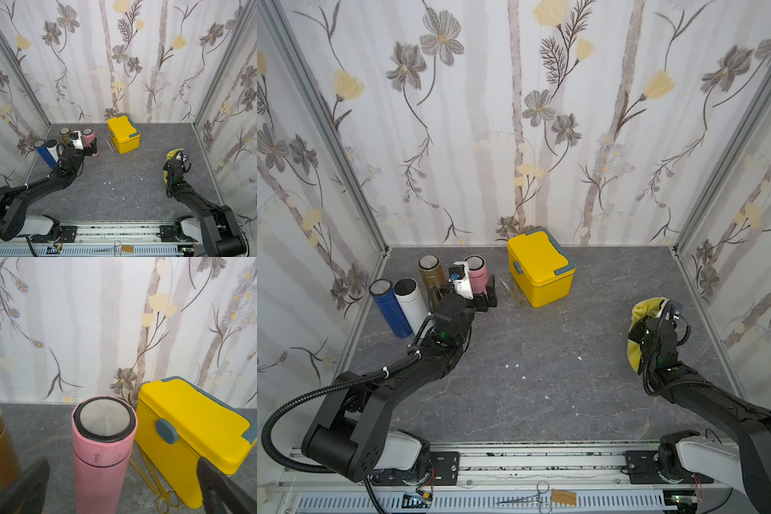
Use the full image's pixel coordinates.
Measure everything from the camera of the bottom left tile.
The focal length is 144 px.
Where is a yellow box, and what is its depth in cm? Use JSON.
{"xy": [193, 435], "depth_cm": 22.8}
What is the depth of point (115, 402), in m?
0.16
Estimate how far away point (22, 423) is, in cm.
35.8
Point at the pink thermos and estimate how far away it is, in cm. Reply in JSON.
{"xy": [100, 475], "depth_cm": 13.3}
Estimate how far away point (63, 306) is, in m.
0.36
